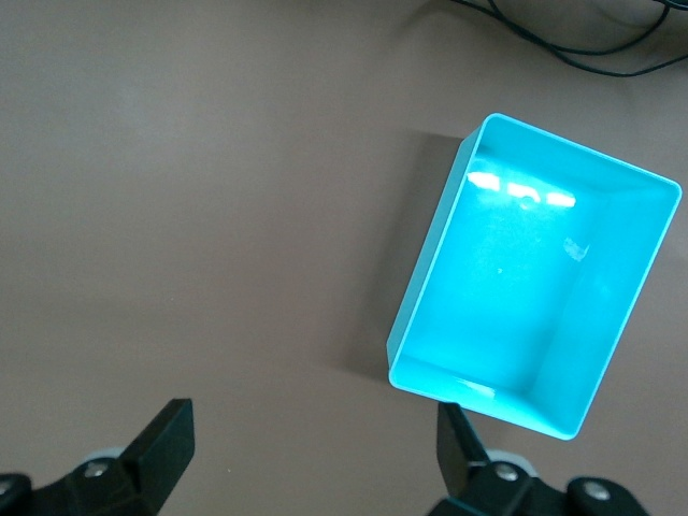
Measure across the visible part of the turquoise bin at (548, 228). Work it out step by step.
Real size ≈ 31.8 cm
Edge pixels: (476, 411), (580, 145)
Size in pixels = sqrt((580 - 476)^2 + (411 - 145)^2) = 286 px
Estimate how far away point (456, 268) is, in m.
0.557
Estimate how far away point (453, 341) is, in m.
0.569
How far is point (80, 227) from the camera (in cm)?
52.8
